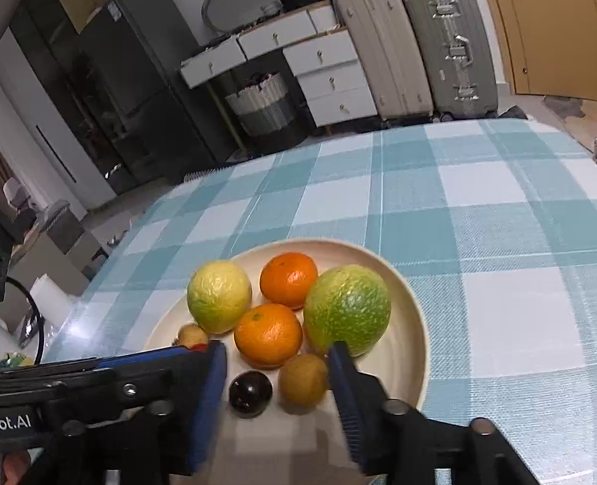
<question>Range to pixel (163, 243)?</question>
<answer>0.40 meters or so.</answer>
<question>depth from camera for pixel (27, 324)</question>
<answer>Maybe 0.63 meters.</answer>
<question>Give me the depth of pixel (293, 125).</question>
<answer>I'd say 1.80 meters.</answer>
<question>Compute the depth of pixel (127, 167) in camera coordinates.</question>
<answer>Around 2.38 meters.</answer>
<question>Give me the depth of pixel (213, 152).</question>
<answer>Around 1.94 meters.</answer>
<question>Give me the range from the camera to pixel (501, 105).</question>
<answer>Around 1.43 meters.</answer>
